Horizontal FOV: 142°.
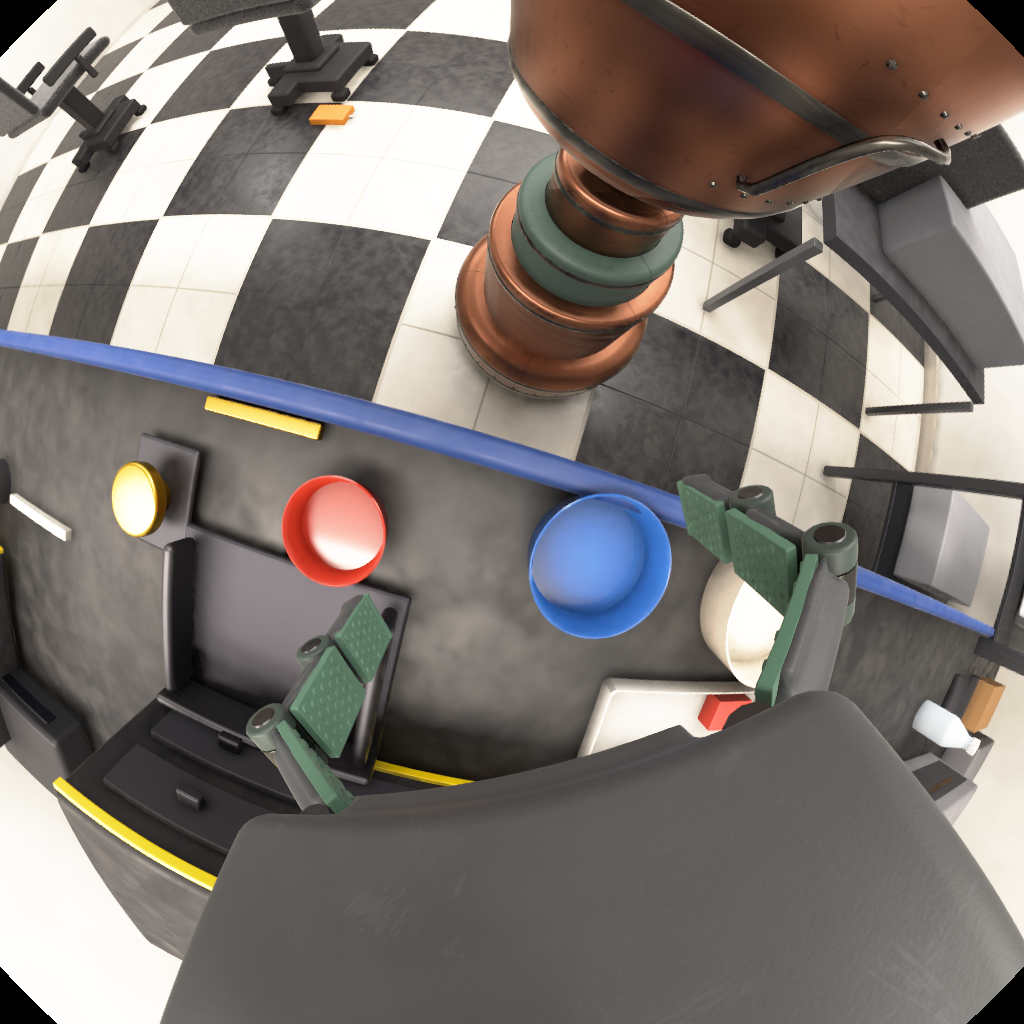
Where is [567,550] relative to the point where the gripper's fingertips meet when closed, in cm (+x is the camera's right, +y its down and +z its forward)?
(4.2, 1.1, 18.7)

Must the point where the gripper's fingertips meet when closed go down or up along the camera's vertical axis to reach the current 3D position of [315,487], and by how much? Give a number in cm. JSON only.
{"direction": "up", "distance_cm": 4.3}

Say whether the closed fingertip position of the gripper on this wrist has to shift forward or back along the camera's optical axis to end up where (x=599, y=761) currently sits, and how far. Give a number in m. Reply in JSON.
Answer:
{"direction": "back", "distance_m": 0.122}

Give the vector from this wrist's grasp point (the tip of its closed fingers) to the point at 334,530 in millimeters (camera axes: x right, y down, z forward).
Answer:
(-159, -6, 164)

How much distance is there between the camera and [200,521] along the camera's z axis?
1.069ft

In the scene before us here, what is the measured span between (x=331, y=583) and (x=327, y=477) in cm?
8.6

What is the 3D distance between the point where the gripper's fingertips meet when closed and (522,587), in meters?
0.20

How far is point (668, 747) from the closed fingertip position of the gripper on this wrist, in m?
0.13

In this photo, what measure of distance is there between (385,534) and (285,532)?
8.7cm

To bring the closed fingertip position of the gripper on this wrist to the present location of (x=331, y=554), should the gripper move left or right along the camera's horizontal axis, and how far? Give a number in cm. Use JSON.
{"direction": "left", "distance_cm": 16.3}

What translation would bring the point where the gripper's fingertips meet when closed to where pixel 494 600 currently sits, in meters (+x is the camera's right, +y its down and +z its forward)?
(-0.022, 0.057, 0.196)

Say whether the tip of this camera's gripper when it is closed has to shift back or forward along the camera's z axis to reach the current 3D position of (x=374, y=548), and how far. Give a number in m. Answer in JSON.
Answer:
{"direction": "forward", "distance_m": 0.170}

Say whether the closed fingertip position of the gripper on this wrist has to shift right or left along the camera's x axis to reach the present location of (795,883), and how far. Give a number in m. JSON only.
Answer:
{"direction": "right", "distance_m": 0.018}

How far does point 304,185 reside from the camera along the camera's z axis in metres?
0.97

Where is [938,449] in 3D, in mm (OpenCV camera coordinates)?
(2104, -308, 1235)

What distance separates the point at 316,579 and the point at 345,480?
86mm

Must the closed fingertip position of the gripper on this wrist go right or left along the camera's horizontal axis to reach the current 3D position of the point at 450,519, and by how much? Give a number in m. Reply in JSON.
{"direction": "left", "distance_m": 0.059}

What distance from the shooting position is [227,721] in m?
0.30

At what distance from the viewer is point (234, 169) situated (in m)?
0.92

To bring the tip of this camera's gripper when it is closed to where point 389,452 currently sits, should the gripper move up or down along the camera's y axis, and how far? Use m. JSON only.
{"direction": "up", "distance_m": 0.073}
